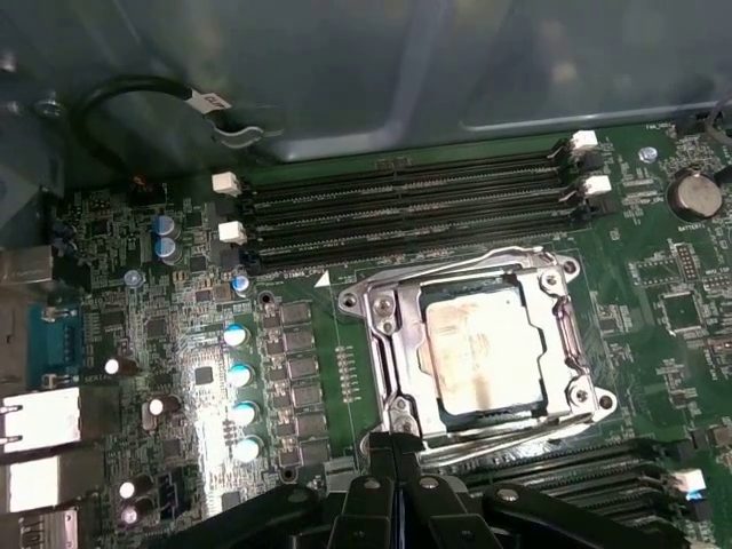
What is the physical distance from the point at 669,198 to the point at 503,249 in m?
0.08

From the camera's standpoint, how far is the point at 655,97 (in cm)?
19.5

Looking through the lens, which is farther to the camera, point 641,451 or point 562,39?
point 641,451

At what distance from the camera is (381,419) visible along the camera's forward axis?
17.1 centimetres

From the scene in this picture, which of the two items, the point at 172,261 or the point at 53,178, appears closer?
the point at 53,178

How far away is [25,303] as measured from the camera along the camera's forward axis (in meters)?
0.16

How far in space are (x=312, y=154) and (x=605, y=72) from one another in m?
0.12

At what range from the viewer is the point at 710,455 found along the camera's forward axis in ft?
0.59

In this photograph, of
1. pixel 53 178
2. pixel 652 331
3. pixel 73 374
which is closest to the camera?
pixel 53 178

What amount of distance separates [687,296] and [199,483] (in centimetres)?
21.2

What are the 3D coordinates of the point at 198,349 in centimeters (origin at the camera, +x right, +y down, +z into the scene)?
(-6.3, 2.7, 17.4)

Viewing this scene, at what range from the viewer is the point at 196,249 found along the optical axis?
7.17 inches

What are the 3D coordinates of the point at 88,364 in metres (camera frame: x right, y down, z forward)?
(-0.103, 0.032, 0.169)

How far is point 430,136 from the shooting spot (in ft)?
0.64

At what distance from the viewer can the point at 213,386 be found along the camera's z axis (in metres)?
0.17

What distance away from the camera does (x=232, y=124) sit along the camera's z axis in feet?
0.55

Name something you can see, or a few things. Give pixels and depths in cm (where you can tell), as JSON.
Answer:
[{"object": "black cable", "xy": [137, 84]}, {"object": "cpu cover", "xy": [389, 331], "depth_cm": 17.7}]

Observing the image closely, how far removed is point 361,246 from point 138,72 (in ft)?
0.32
